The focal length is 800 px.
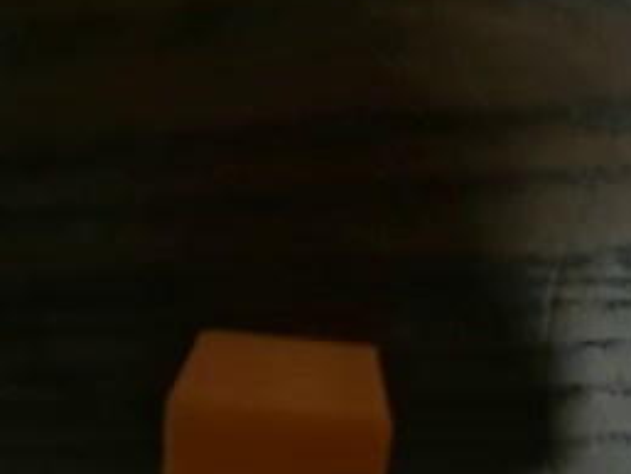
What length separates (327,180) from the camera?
0.111m

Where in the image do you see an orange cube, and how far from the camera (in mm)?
[278,467], 89 mm

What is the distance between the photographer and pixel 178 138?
110 mm

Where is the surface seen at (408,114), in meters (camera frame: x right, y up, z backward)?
(0.013, 0.016, -0.109)

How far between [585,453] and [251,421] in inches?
2.28

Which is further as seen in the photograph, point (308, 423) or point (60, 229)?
point (60, 229)

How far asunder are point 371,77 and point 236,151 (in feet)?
0.068

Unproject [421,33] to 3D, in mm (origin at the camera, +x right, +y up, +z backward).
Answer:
(14, 27, -107)

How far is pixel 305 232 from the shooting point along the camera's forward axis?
4.40 inches

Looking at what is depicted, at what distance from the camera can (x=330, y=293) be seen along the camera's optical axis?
113 millimetres

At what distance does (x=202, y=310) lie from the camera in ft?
0.373

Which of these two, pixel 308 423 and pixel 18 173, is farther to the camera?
pixel 18 173

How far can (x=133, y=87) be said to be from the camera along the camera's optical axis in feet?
0.356

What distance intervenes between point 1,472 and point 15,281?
30mm

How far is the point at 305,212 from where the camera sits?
111 millimetres

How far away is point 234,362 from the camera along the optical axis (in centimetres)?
10.3

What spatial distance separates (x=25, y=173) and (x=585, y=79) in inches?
3.02
